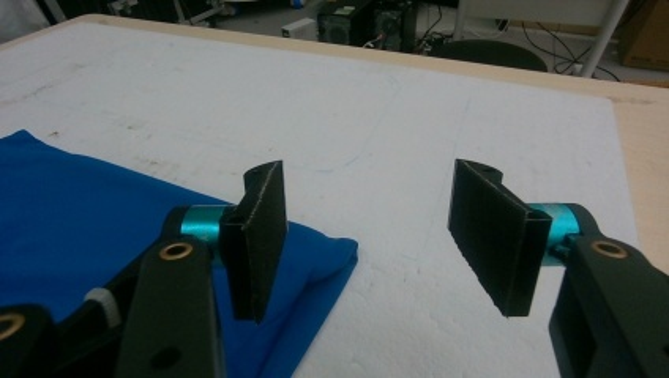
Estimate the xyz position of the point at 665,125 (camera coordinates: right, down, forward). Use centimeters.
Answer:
(28.3, -5.4, 29.1)

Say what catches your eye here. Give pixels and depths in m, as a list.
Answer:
- cloth (93, 213): 0.251 m

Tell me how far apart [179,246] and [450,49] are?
1049 mm

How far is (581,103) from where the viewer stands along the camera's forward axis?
32.1 centimetres

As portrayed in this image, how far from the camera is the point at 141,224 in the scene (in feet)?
0.79

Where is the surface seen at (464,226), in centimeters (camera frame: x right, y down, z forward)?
(3.9, 1.1, 10.3)

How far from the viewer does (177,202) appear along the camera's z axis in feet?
0.82

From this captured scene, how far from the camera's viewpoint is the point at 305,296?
0.625ft

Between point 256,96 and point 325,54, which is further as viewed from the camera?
point 325,54

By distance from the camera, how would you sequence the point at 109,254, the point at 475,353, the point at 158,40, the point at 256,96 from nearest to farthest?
1. the point at 475,353
2. the point at 109,254
3. the point at 256,96
4. the point at 158,40

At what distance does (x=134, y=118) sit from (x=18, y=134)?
0.318 ft

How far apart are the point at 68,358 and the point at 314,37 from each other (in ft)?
7.12

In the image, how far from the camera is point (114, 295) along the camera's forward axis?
6.9 centimetres

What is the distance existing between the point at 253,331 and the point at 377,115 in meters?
0.22

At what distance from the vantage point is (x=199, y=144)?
1.021 ft

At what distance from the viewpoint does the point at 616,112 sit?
308mm

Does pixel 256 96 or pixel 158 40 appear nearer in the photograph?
pixel 256 96

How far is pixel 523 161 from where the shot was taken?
0.27 metres
